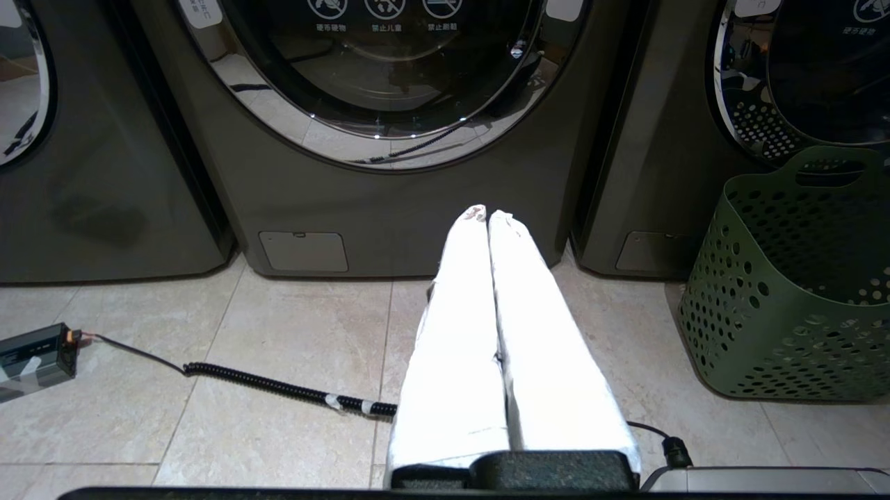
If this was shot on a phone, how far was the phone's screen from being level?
44°
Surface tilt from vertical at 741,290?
8°
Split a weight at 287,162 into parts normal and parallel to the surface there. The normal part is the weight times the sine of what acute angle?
1°
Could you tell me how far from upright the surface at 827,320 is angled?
3°
